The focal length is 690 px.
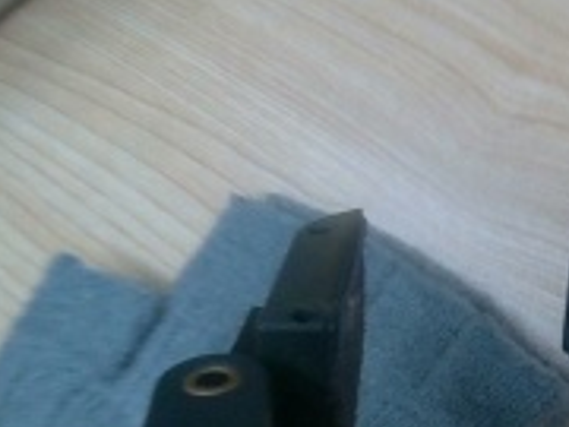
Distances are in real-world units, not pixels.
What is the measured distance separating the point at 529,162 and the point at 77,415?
12.4cm

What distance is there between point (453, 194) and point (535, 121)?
0.105 ft

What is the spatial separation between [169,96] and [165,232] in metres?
0.050

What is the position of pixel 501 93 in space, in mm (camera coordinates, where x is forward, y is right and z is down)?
(190, 62, -34)

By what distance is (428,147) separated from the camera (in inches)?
7.40

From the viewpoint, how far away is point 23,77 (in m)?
0.249

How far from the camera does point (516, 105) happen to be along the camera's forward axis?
0.612 feet

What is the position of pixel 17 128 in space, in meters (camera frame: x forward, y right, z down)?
(0.237, -0.083, -0.027)

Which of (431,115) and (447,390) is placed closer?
(447,390)

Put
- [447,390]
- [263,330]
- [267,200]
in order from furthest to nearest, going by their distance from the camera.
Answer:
[267,200] → [447,390] → [263,330]

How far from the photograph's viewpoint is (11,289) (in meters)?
0.203

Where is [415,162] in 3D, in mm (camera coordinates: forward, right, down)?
(186, 36, -14)

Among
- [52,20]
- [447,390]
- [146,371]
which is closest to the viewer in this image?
[447,390]

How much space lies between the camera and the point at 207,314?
0.166 m

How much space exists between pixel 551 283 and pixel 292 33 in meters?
0.118

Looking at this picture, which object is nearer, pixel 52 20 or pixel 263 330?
pixel 263 330

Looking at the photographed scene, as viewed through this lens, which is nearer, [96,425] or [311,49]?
[96,425]

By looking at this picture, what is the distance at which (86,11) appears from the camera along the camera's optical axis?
0.851 ft

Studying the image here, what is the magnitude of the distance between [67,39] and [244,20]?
64 millimetres

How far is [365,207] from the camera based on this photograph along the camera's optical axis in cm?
18.3

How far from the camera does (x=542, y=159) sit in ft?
0.576

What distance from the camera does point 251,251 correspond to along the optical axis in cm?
17.5

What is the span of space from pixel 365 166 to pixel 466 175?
0.093ft
